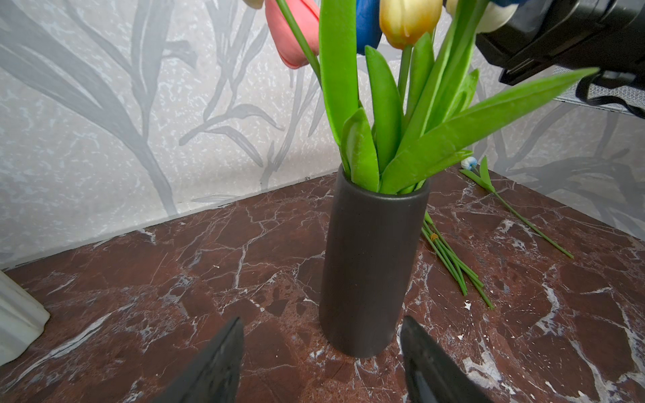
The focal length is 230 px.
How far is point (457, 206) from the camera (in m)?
0.499
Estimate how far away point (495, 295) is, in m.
0.335
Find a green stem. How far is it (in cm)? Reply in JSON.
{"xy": [294, 30], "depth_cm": 14.2}
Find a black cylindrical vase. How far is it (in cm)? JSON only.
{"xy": [375, 221], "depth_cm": 16.6}
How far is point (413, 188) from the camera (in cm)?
16.7
